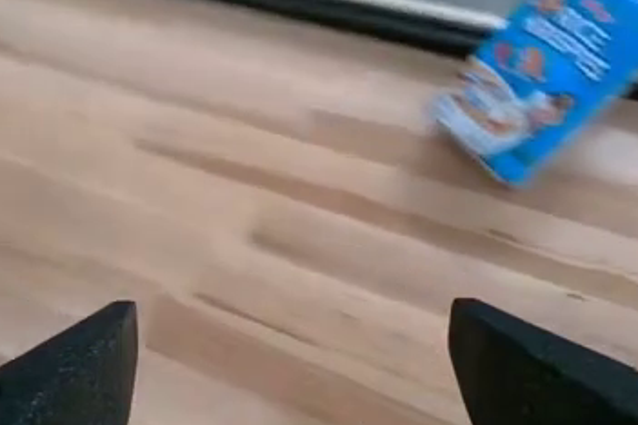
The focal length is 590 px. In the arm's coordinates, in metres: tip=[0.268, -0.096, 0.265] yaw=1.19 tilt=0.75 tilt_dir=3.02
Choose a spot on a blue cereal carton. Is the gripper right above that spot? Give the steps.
Blue cereal carton: at (586, 33)
Going straight down, the gripper lands at: (368, 410)
Offset right in the picture ≈ 0.144 m
Offset up in the picture ≈ 0.207 m
Picture right, in the arm's axes = (cos(yaw), sin(yaw)) = (cos(1.19), sin(1.19)) = (0.372, 0.928)
Picture up, in the arm's axes = (-sin(yaw), cos(yaw)) = (-0.928, 0.372)
Move = offset right · picture right + offset up · picture up = 0.144 · (0.372, 0.928) + 0.207 · (-0.928, 0.372) = (-0.139, 0.211) m
Target = tip + move = (0.268, -0.096) + (-0.139, 0.211) = (0.129, 0.115) m
Distance to move = √((-0.139)² + 0.211²) = 0.253 m
Lined up (within 0.02 m)? 0.253 ≥ 0.02, so no
